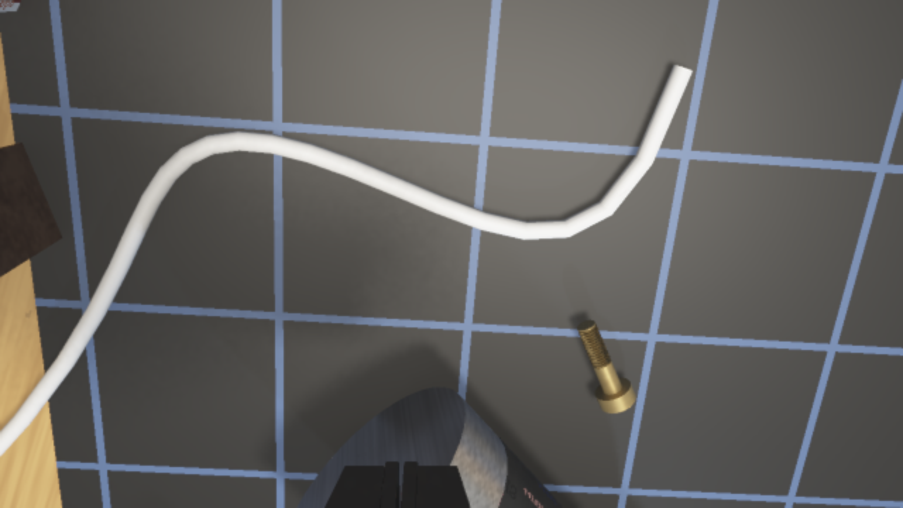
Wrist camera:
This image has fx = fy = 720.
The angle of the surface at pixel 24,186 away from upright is 0 deg.
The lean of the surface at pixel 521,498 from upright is 17 deg.
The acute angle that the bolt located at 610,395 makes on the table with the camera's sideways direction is 66 deg.
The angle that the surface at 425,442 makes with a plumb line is 0 deg.
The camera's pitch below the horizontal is 71 deg.
